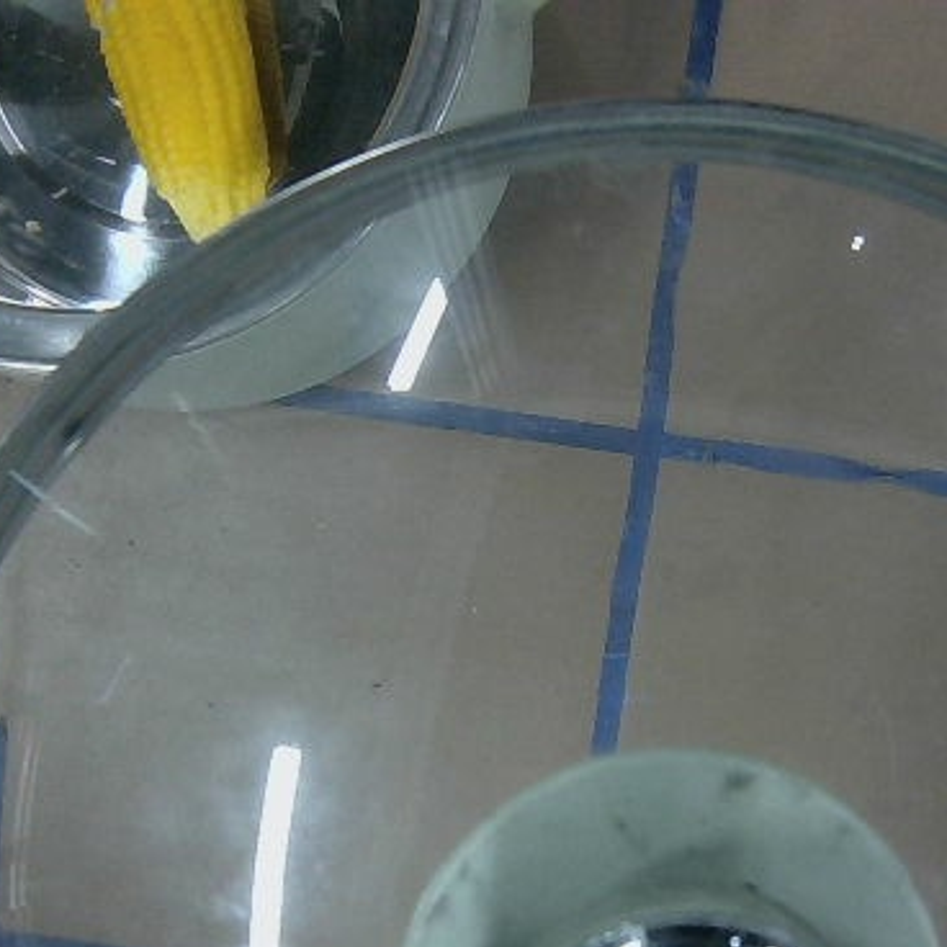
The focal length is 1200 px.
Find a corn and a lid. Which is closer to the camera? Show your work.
Corn: pixel (181, 65), depth ~ 35.7 cm
Lid: pixel (799, 449), depth ~ 44.8 cm
Compare the depths: 35.7 < 44.8
Answer: corn
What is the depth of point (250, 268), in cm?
17.9
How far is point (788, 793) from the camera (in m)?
0.144
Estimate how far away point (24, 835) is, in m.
0.431
